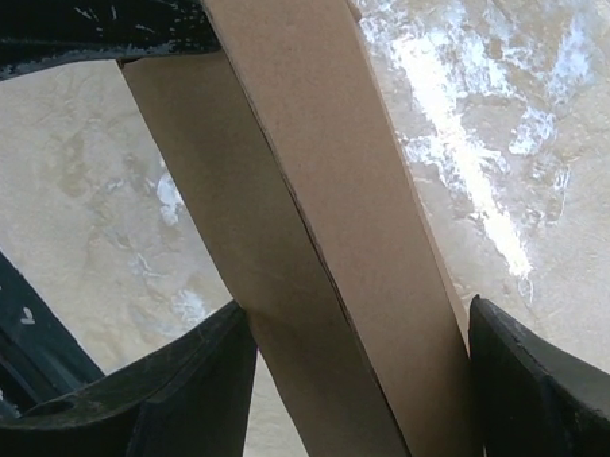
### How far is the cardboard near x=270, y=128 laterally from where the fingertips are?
left: 0.015 metres

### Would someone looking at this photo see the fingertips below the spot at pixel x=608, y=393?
no

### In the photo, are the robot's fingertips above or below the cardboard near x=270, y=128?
below

